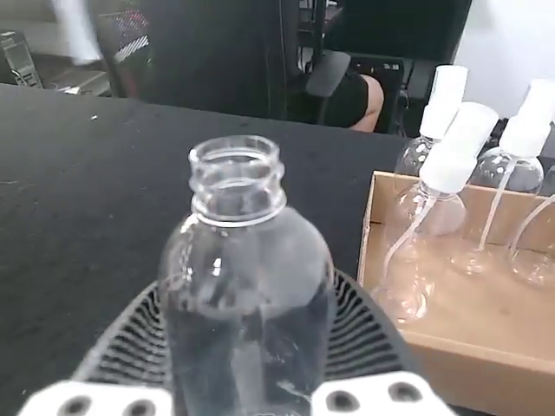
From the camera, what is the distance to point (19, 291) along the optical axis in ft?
0.907

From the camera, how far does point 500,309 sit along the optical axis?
0.258 metres

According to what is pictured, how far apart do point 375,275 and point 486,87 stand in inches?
61.70

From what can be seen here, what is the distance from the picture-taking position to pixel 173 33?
2.518 feet

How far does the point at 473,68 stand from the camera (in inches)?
61.41

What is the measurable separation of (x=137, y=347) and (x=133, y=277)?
20.2 centimetres

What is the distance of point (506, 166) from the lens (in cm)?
24.4

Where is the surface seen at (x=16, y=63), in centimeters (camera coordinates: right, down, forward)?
(-116.6, -64.0, 179.3)

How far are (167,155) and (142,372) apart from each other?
0.323 m

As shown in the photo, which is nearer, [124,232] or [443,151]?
[443,151]

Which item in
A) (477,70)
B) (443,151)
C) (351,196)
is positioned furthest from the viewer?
(477,70)

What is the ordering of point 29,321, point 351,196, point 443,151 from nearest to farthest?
1. point 443,151
2. point 29,321
3. point 351,196

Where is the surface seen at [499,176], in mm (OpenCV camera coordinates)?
(142, -17, 248)

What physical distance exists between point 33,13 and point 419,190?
2485mm

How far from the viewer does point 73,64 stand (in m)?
2.210

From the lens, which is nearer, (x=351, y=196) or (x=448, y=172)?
(x=448, y=172)

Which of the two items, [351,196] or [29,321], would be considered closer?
[29,321]

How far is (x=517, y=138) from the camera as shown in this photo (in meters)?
0.234

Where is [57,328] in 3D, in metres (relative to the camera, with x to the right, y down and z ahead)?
(-0.138, 0.080, 0.254)

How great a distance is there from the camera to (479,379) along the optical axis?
19.5 centimetres

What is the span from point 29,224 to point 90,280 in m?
0.090

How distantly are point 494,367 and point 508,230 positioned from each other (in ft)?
0.394

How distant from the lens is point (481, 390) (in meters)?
0.201
